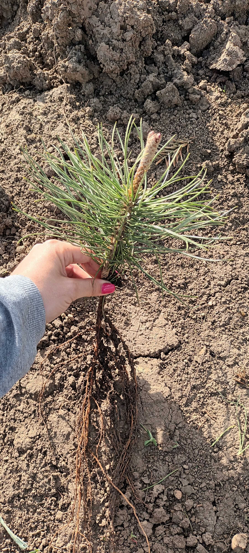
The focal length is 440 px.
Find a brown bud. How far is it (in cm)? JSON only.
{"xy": [145, 160], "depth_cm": 51.7}
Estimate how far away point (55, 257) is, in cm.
66.6
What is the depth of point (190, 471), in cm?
76.0
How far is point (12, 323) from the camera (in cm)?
59.1
